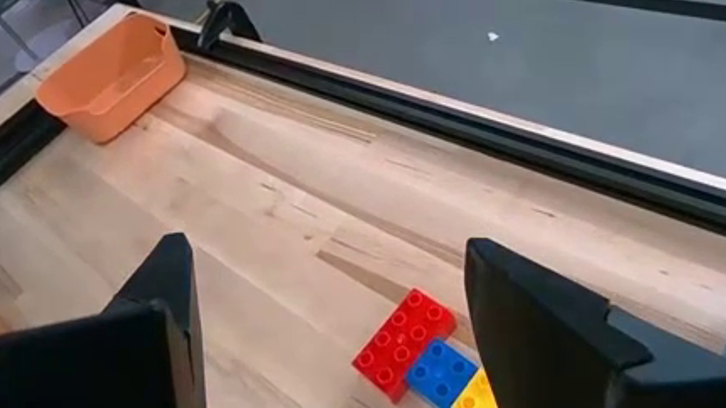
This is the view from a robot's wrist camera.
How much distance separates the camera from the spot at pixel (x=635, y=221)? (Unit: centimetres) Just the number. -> 36.9
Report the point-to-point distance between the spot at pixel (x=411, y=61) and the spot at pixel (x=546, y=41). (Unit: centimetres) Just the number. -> 44.7
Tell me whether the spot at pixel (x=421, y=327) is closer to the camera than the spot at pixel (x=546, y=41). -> yep
